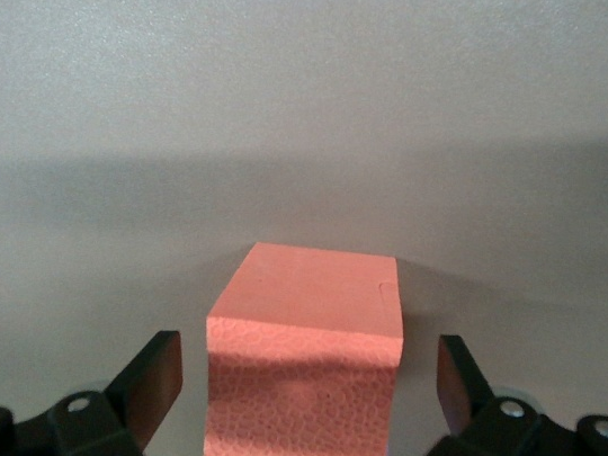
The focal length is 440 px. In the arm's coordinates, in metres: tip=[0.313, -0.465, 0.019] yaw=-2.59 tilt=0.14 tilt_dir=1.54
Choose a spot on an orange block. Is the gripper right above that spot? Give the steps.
Orange block: at (307, 333)
Going straight down, the gripper lands at: (310, 356)
Error right in the image ≈ 0.004 m
Error up in the image ≈ 0.028 m
Image right, in the arm's axes = (cos(yaw), sin(yaw)) = (cos(-2.59), sin(-2.59)) = (-0.852, -0.524)
Image up, in the arm's axes = (-sin(yaw), cos(yaw)) = (0.524, -0.852)
Move = error right × image right + error up × image up = 0.004 × (-0.852, -0.524) + 0.028 × (0.524, -0.852) = (0.011, -0.026) m
Target = tip + move = (0.313, -0.465) + (0.011, -0.026) = (0.324, -0.491) m
Length of the move = √(0.011² + (-0.026)²) = 0.028 m
Lined up (within 0.02 m)? 0.028 ≥ 0.02, so no
